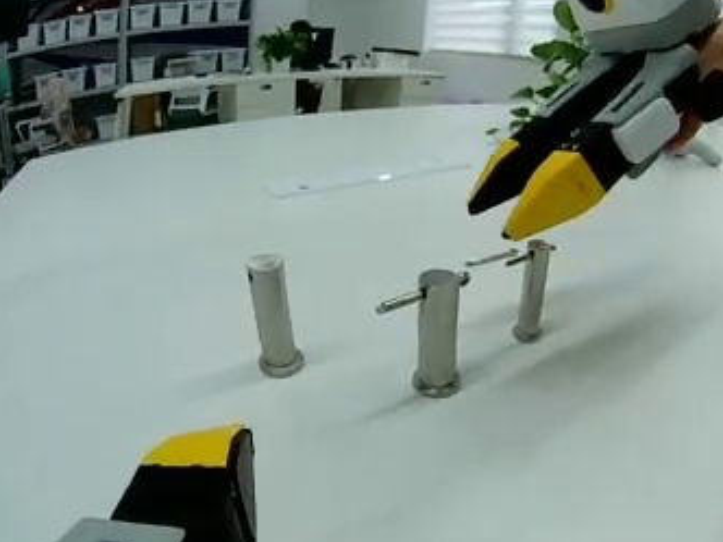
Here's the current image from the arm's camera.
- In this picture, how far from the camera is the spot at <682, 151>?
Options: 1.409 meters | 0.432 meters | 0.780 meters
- 0.780 meters
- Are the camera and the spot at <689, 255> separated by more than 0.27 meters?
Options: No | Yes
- Yes
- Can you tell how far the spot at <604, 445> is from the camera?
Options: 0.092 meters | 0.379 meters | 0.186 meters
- 0.186 meters
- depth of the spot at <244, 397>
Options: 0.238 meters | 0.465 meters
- 0.238 meters
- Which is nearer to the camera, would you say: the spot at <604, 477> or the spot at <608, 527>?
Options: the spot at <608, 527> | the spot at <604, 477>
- the spot at <608, 527>
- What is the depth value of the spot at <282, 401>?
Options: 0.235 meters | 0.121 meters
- 0.235 meters
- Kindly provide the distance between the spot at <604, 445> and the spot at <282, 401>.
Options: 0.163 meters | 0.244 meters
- 0.163 meters
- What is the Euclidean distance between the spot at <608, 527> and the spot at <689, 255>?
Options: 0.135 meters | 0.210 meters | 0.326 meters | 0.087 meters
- 0.326 meters
